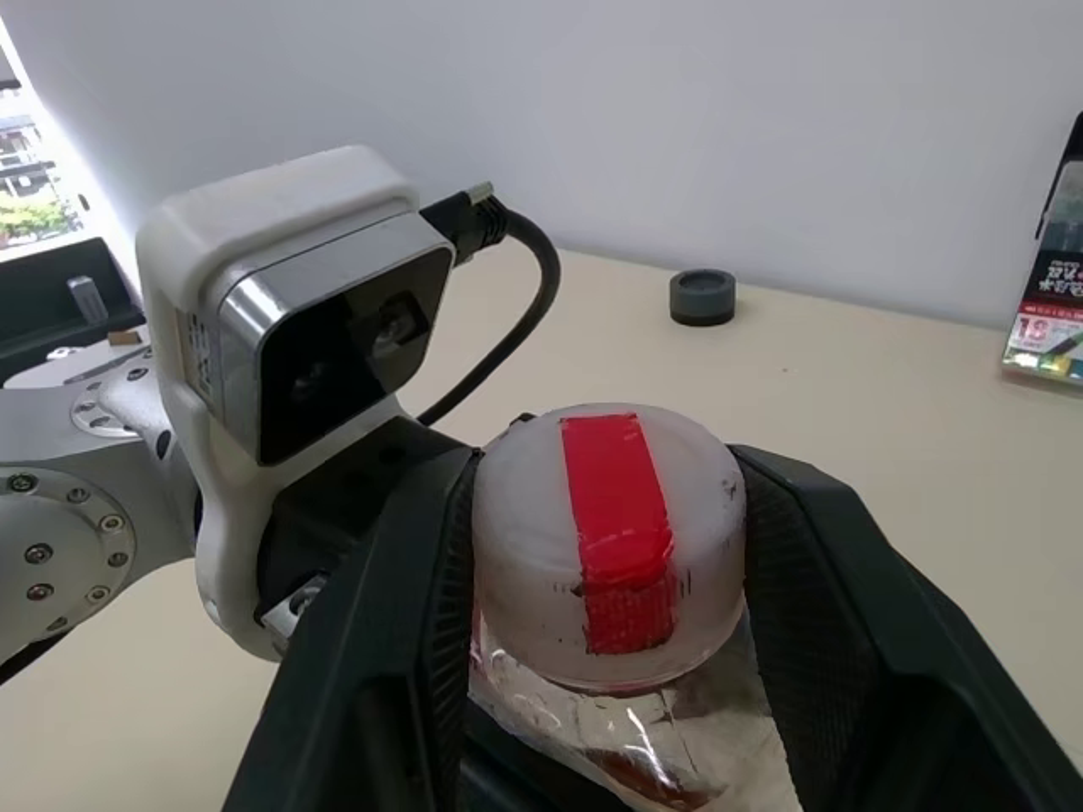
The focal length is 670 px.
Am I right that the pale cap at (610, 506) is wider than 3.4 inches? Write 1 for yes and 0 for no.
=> 0
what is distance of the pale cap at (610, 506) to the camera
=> 0.085 meters
